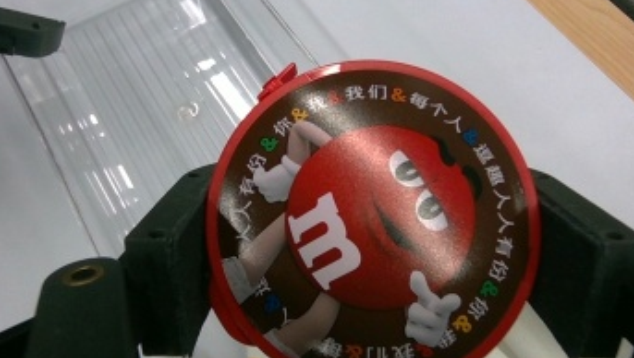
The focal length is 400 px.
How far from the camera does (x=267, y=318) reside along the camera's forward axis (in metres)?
0.070

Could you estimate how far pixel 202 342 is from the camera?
0.850 feet

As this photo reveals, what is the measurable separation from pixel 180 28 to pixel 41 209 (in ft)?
0.569

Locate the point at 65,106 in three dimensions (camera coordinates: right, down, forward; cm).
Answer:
(-19.2, -5.6, 30.7)

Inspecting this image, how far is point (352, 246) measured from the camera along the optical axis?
0.227ft

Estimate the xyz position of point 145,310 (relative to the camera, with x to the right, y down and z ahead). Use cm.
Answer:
(-2.8, 2.1, 6.6)

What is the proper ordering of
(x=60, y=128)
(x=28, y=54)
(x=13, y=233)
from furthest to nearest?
(x=60, y=128) → (x=13, y=233) → (x=28, y=54)

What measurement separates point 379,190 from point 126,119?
286 millimetres

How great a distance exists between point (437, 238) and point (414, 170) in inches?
0.49

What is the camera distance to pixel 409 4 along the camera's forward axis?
35.0 cm

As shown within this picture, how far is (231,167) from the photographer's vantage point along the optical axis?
0.233ft

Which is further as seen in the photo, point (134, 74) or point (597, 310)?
point (134, 74)

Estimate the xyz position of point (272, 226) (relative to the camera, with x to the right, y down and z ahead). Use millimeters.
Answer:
(-8, 8, 71)

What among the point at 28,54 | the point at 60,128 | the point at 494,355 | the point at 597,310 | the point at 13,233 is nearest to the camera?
the point at 597,310

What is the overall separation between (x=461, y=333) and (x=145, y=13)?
1.176 ft

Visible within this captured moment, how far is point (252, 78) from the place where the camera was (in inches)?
12.61

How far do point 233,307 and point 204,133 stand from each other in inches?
9.87

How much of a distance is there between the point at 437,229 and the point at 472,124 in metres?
0.020

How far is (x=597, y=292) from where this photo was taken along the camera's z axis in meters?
0.062

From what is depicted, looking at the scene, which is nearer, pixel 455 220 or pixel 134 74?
pixel 455 220

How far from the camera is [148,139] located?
30.1cm

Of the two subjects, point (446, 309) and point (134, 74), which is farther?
point (134, 74)

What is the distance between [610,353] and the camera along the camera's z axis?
66 mm
